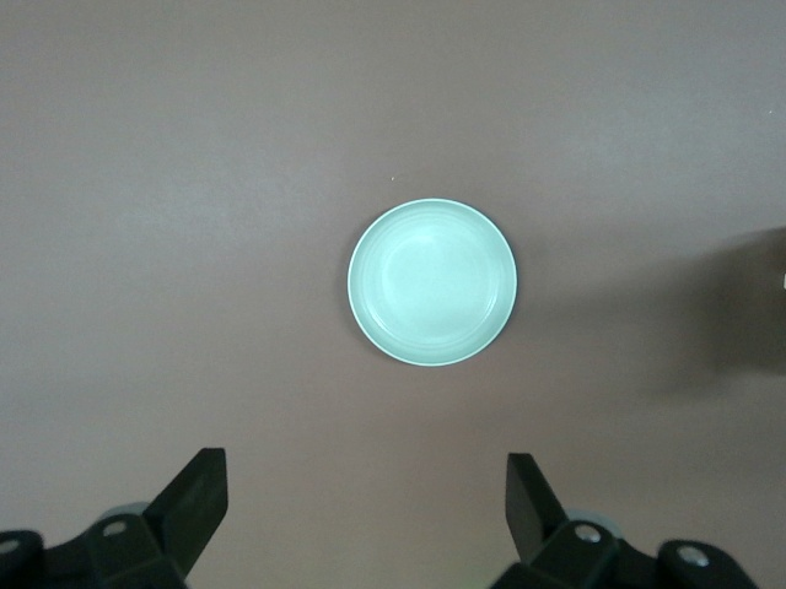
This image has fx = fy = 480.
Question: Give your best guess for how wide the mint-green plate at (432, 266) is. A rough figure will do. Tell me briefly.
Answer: Around 185 millimetres across.

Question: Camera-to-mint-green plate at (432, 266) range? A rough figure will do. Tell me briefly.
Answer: Its depth is about 537 millimetres.

